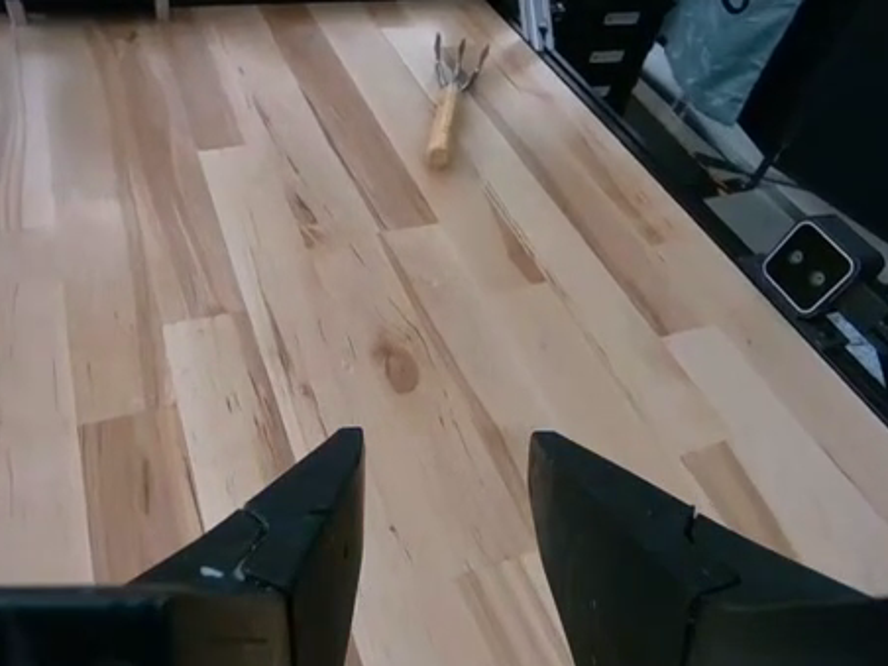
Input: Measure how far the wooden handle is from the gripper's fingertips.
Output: 42cm
